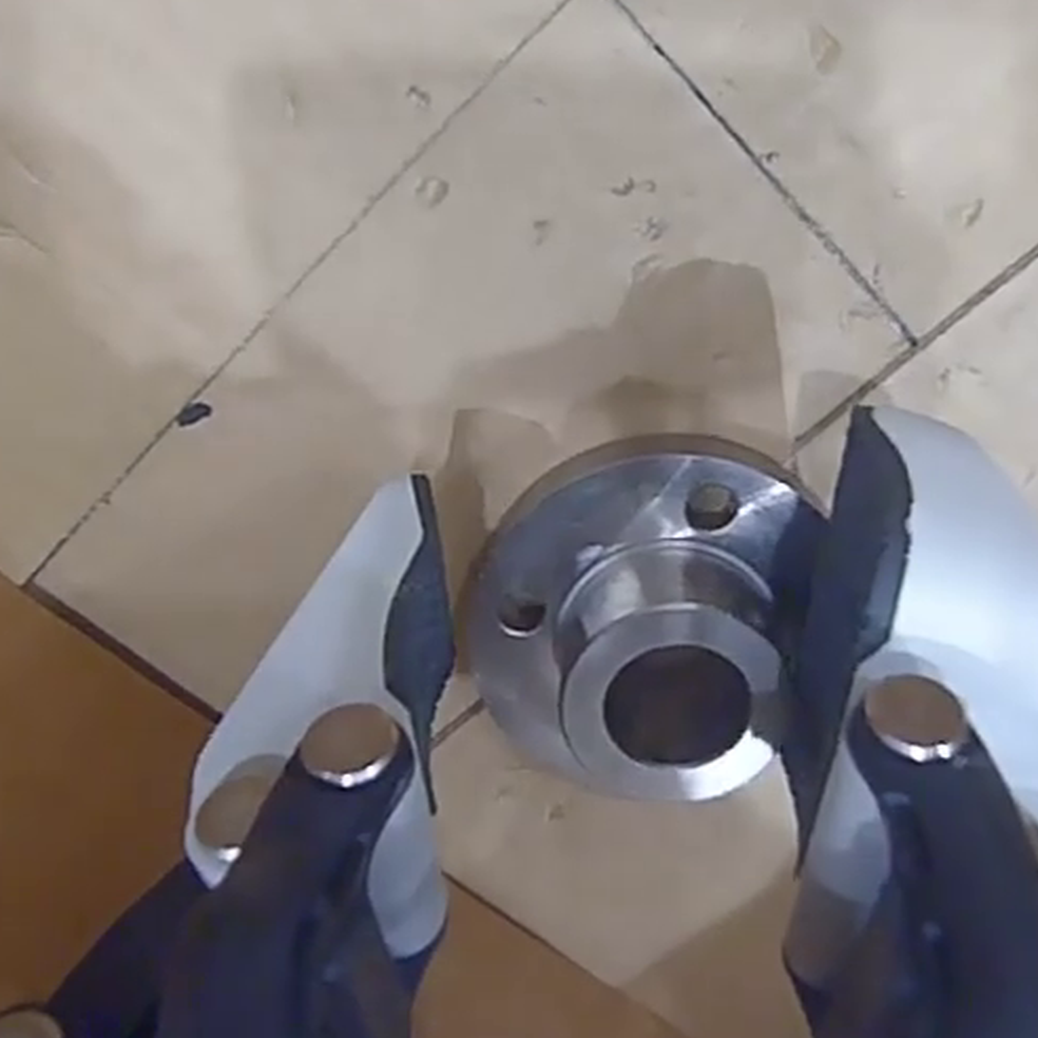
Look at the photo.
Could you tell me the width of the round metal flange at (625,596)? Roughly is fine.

4 centimeters.

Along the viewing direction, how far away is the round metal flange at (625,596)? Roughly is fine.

12 centimeters.

